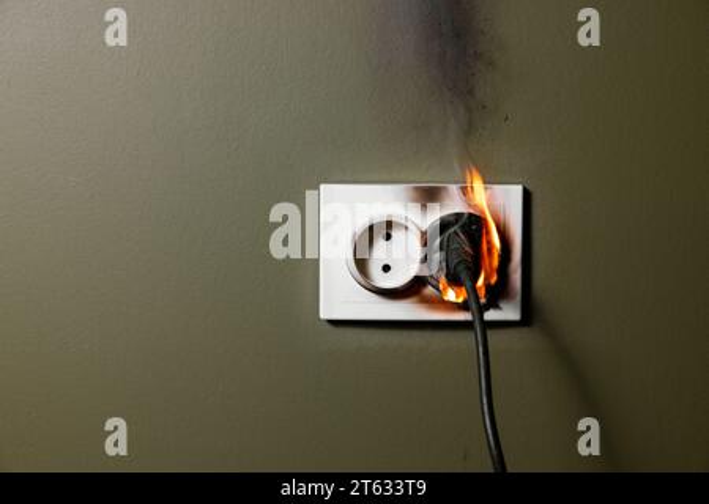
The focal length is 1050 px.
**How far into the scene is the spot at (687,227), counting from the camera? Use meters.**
0.628

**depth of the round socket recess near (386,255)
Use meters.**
0.625

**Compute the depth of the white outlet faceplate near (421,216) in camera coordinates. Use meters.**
0.625

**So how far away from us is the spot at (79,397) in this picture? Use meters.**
0.648

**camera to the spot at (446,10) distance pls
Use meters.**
0.631

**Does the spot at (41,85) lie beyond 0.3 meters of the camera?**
Yes.

